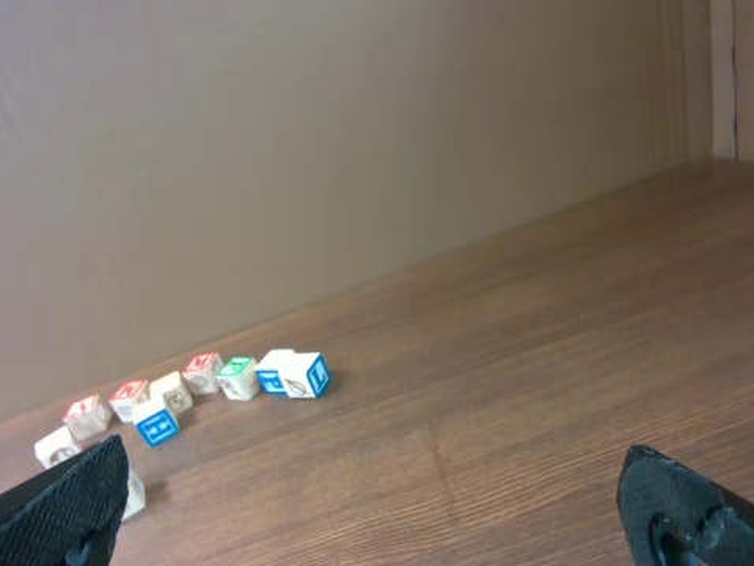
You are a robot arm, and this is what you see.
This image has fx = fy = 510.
the cube at x=237, y=376 span across:
1.5 inches.
the cube at x=237, y=376 depth:
18.9 inches.
